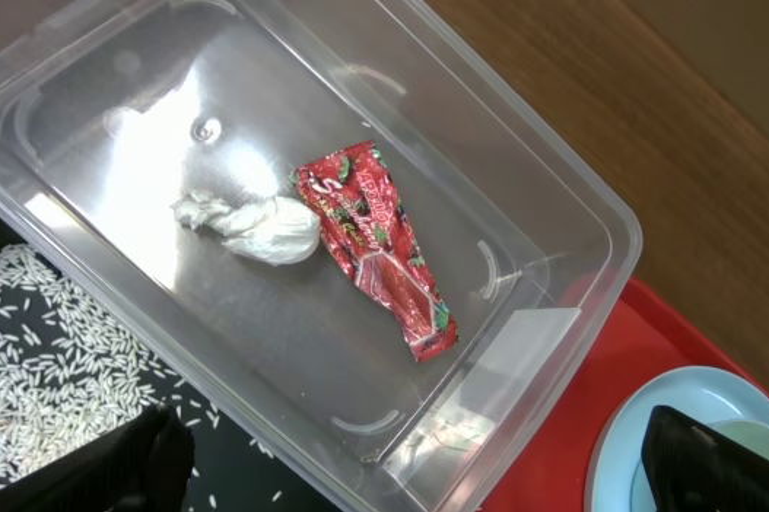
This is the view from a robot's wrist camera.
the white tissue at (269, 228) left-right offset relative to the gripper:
Left: 7.7cm
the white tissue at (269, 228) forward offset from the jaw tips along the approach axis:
15.7cm
